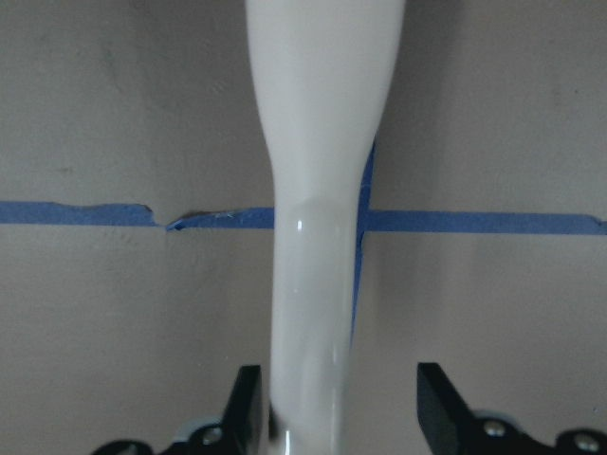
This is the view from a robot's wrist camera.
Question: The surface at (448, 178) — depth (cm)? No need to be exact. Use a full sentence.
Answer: From the viewpoint of this photo, the surface at (448, 178) is 18 centimetres away.

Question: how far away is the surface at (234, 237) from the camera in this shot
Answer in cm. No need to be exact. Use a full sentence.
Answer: The distance from the camera to the surface at (234, 237) comes out to 18 centimetres.

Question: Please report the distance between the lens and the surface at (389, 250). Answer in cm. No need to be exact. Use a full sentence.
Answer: The distance from the camera to the surface at (389, 250) is 19 centimetres.

